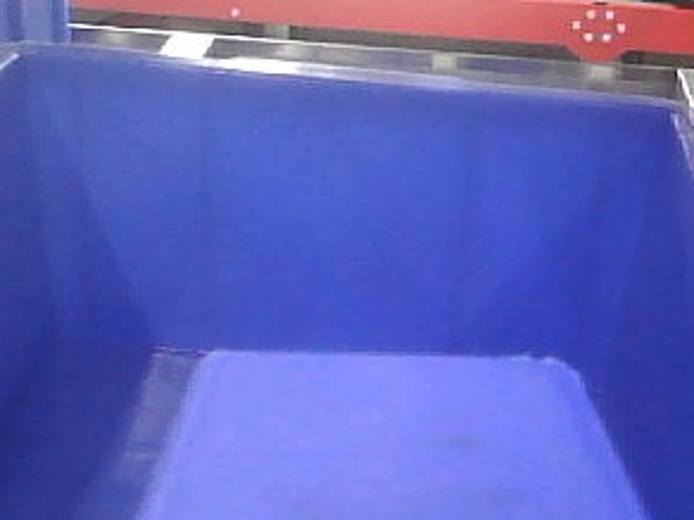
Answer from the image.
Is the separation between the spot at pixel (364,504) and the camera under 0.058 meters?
no

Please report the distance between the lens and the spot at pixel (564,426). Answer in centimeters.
10.1 centimeters.

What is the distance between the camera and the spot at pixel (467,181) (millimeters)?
About 606 millimeters from the camera.

